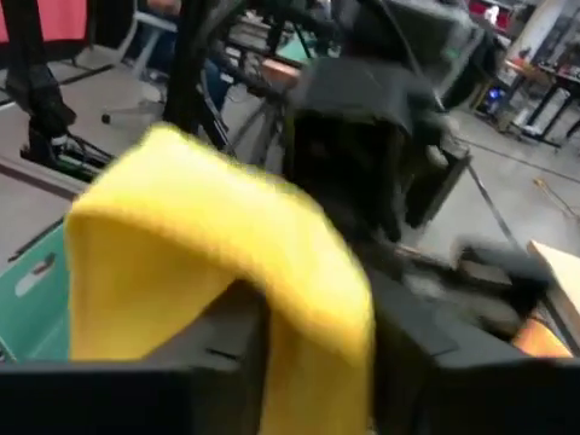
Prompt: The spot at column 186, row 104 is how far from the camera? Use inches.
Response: 23.4in

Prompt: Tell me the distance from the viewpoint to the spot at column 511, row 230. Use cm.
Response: 331.8cm

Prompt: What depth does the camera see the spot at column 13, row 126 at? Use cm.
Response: 229.1cm

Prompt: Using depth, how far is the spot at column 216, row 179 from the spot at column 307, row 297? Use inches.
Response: 1.5in

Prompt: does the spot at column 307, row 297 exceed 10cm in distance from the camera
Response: No

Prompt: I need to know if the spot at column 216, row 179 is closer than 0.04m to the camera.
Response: No

